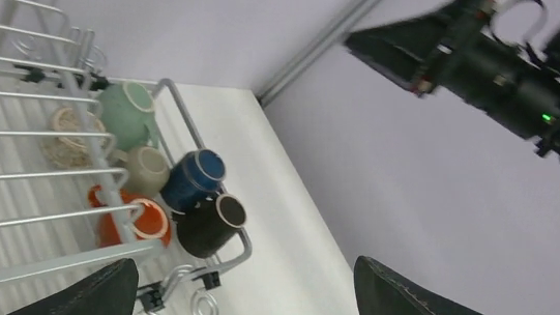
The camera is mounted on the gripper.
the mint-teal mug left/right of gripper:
Left.
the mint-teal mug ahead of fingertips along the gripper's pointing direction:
36.0 centimeters.
